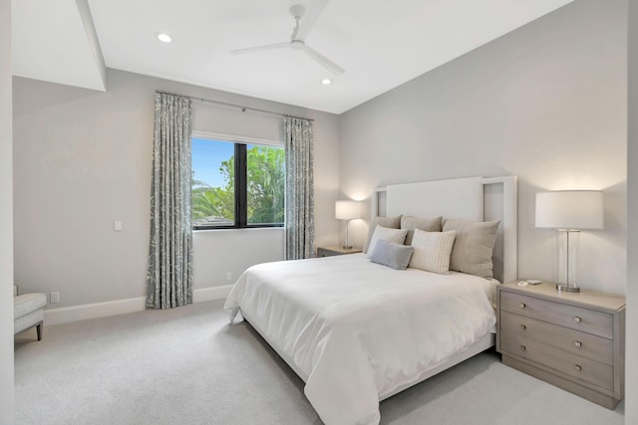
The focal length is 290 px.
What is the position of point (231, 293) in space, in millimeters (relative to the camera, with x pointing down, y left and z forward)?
(843, 910, 3012)

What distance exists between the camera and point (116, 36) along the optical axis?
273cm

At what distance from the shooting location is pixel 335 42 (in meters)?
2.84

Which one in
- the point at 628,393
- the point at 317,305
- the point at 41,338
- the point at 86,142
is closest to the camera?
the point at 628,393

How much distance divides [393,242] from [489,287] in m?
0.99

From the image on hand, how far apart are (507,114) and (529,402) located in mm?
2362

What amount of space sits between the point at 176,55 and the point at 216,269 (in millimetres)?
2652

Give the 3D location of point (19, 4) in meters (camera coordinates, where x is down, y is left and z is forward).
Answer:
(-1.38, 1.99, 1.92)

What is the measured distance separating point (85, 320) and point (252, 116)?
128 inches

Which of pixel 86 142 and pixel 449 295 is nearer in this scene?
pixel 449 295

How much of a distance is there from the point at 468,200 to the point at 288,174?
255 centimetres

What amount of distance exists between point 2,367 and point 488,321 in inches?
112

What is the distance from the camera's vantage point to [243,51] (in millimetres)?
2527

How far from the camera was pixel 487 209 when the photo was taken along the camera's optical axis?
9.50ft

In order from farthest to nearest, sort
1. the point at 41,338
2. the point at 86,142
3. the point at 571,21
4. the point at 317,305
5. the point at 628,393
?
the point at 86,142 → the point at 41,338 → the point at 571,21 → the point at 317,305 → the point at 628,393

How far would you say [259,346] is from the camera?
2604mm

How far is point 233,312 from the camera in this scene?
3.09m

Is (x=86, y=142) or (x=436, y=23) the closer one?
(x=436, y=23)

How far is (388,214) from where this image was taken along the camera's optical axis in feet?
13.0

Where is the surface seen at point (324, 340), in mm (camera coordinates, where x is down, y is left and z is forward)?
(736, -31, 1652)

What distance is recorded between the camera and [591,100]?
2.22 metres

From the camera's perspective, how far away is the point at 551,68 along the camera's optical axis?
2.44 m

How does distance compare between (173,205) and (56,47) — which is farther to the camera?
(173,205)
